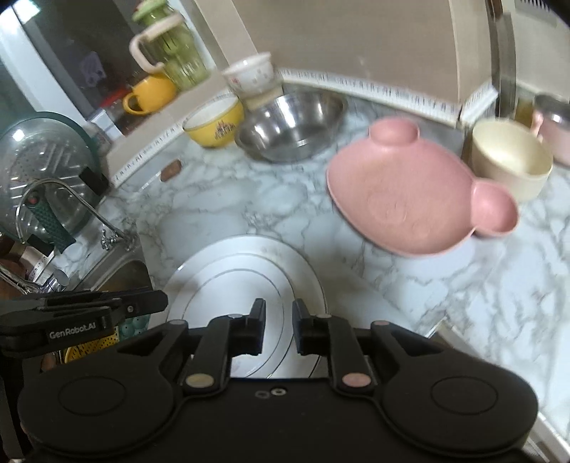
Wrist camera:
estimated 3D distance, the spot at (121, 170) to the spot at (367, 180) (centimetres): 52.2
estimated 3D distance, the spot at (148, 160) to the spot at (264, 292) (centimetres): 45.5
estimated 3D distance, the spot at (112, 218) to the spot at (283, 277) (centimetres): 50.0
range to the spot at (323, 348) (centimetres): 9.3
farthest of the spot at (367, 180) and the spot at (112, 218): spot at (112, 218)
